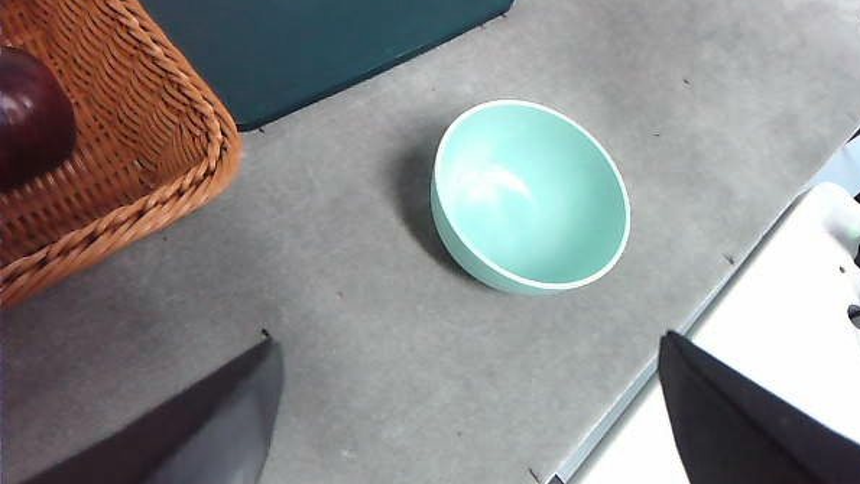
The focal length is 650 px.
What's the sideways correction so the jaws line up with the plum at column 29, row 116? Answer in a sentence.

Centering the tool tip on the plum at column 29, row 116 calls for a sideways translation of 191 millimeters to the left.

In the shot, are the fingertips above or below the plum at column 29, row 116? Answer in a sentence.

The fingertips appear below the plum at column 29, row 116 in the shot.

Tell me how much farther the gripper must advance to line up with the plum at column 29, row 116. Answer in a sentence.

The approach-axis offset between the TCP and the plum at column 29, row 116 is 171 millimeters.

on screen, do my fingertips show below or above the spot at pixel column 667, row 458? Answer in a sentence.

In the picture, the fingertips are above the spot at pixel column 667, row 458.

